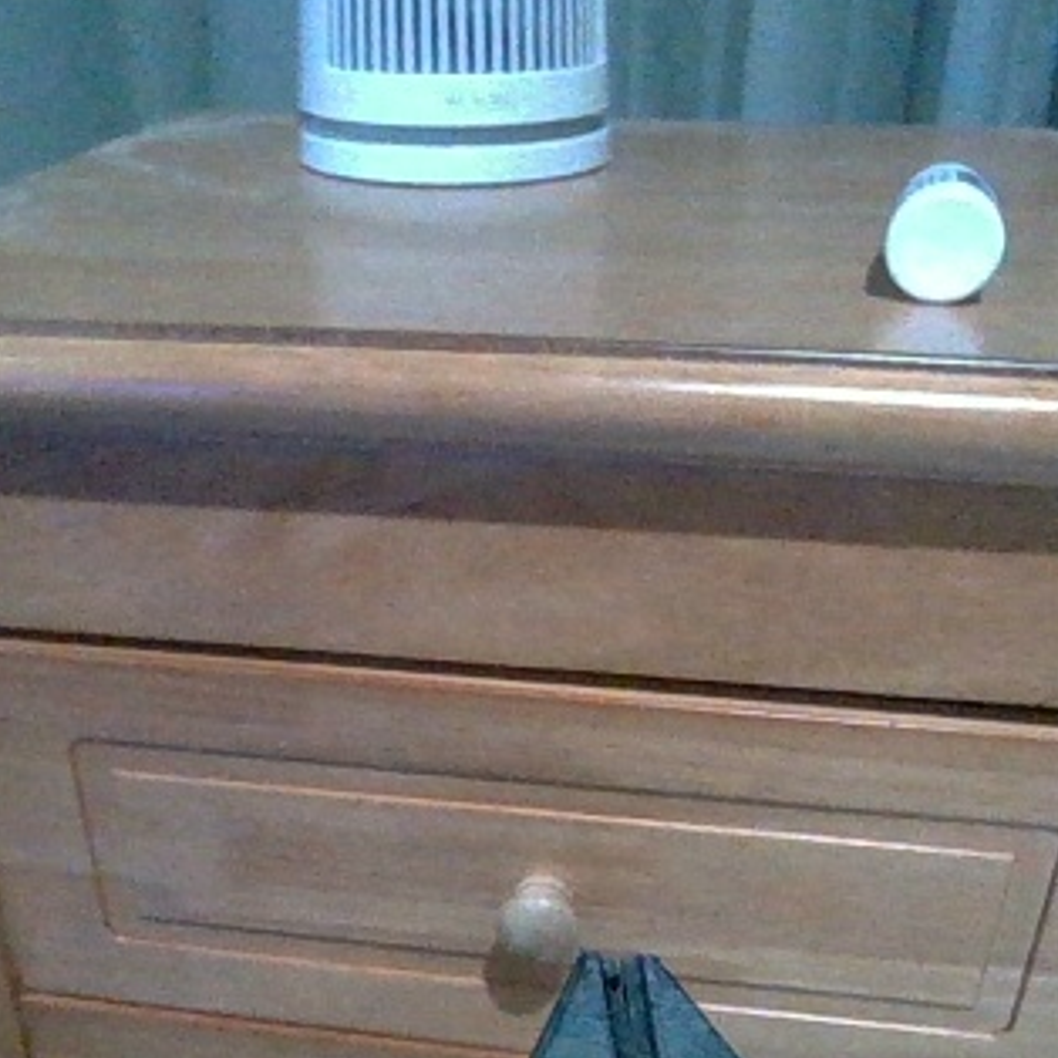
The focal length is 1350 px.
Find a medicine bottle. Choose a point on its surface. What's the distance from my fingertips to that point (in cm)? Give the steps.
Where the fingertips would meet: pixel (604, 1004), depth ≈ 10.0 cm
Medicine bottle: pixel (945, 234), depth ≈ 35.4 cm
Ahead = object depth - fingertip depth = 35.4 - 10.0 = 25.4 cm
Right of the fingertips ≈ 11.0 cm
Down from the fingertips ≈ -14.7 cm
Total distance = √(ahead² + right² + down²) = √(25.4² + 11.0² + (-14.7)²) = 31.3 cm
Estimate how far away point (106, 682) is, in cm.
39.9
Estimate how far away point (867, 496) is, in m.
0.333
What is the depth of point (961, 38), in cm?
82.3
